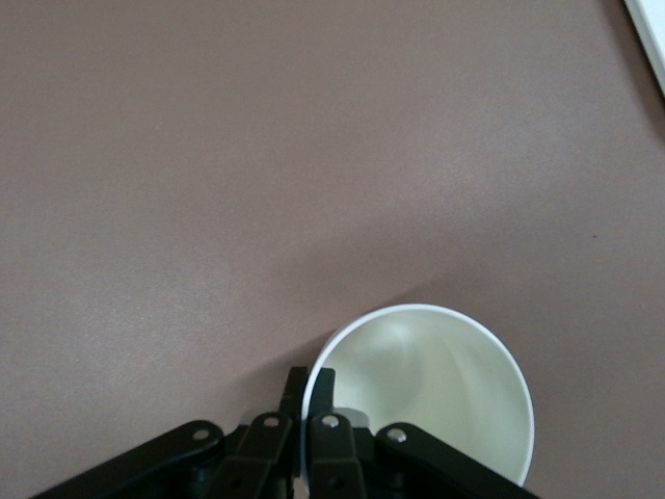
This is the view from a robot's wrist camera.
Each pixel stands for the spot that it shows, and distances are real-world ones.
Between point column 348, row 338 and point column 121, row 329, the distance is 11.9 centimetres.
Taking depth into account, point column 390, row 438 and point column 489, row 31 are 24.4 centimetres apart.
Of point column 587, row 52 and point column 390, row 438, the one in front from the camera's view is point column 390, row 438.
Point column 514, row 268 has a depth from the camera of 23.2 centimetres.
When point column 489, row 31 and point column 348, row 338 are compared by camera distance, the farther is point column 489, row 31.
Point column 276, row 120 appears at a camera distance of 22.8 centimetres.
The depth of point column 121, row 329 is 21.0 centimetres.
